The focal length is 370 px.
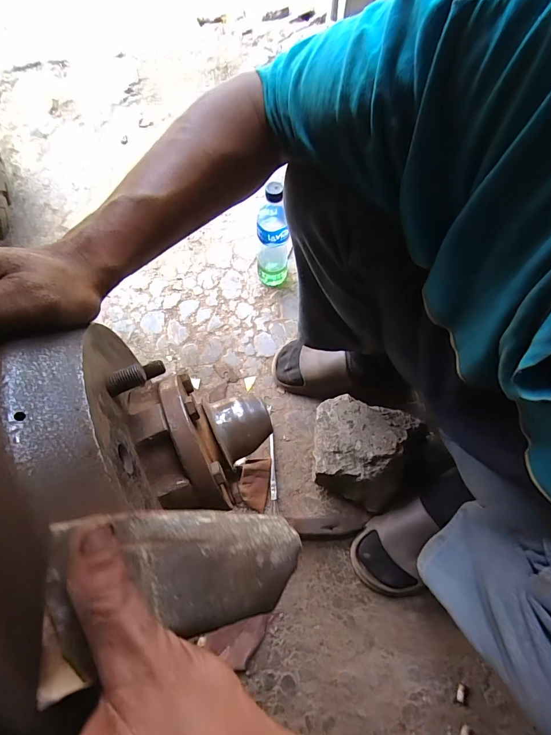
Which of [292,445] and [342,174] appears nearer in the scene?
[342,174]

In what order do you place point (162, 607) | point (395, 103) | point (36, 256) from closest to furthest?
point (162, 607)
point (36, 256)
point (395, 103)

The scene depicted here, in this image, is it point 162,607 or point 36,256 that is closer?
point 162,607

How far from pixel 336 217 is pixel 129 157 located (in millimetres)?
900

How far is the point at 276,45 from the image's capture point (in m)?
1.052

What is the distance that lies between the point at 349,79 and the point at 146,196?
156mm

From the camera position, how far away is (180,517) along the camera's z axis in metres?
0.184

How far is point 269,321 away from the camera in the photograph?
79.2cm

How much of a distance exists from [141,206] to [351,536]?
1.938 feet

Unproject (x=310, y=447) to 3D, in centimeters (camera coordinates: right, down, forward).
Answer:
(6.5, 15.4, 69.3)

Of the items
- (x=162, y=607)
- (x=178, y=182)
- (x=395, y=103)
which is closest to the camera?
(x=162, y=607)

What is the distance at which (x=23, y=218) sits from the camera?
0.892 metres

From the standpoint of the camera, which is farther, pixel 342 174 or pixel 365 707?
pixel 365 707

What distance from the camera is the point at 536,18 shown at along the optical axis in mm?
170

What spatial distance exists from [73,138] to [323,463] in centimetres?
105.7

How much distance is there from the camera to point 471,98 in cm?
20.7

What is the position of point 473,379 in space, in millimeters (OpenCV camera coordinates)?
(162, 12, 310)

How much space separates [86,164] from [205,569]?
1.087 metres

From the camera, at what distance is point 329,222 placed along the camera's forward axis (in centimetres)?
34.2

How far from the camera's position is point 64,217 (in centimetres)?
89.9

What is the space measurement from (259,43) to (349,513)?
121.2 centimetres

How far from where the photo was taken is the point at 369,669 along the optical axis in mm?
553

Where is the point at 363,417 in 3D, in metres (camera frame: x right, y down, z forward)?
(0.146, 0.086, 0.619)
